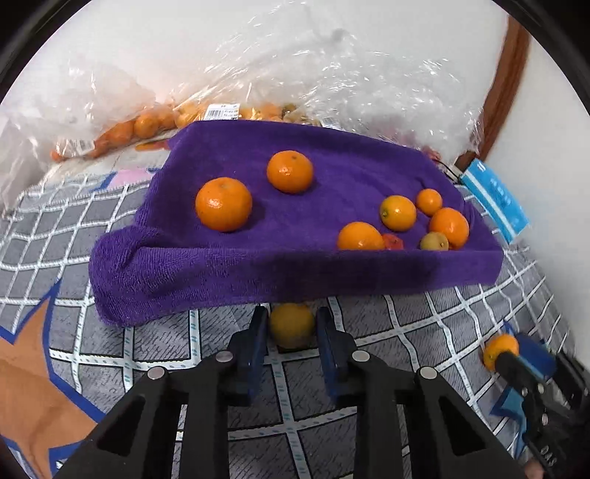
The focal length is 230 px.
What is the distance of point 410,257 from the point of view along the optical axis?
0.127 m

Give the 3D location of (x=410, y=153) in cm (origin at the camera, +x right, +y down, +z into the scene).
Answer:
(17.6, -15.1, 27.7)

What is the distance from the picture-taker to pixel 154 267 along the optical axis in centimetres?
9.3

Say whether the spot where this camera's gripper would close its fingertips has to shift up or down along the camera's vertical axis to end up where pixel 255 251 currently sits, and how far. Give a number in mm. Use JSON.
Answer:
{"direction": "up", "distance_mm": 37}

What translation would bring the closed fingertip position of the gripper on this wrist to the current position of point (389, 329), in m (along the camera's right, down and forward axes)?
(0.065, 0.014, 0.003)

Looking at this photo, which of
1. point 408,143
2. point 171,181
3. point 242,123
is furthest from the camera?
point 408,143

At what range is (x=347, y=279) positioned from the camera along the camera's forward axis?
126 mm

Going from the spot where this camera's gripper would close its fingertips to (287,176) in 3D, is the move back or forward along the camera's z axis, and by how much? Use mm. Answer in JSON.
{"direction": "forward", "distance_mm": 48}

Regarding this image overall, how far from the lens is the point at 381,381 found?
6.2 cm

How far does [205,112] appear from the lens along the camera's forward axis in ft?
0.856

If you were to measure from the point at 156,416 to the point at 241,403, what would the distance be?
1.18 inches

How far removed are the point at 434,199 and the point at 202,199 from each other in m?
0.225

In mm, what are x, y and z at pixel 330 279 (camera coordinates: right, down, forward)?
(22, 13, 124)

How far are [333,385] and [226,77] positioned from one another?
36.6 centimetres

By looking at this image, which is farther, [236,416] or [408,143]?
[408,143]

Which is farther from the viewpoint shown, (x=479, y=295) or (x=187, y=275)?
(x=479, y=295)

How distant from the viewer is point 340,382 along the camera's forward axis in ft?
0.229

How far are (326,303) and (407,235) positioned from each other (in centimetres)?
11.2

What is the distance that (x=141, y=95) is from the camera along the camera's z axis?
0.655 ft

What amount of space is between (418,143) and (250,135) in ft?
0.878

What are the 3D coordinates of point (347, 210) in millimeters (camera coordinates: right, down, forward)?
(51, -41, 197)

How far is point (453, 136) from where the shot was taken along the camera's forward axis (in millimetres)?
345

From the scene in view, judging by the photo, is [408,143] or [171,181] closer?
[171,181]

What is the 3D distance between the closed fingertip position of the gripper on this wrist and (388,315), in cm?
6.7

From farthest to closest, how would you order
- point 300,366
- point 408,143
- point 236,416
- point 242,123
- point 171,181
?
point 408,143
point 242,123
point 171,181
point 300,366
point 236,416

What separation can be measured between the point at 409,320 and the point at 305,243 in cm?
9.4

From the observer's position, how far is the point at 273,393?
0.320ft
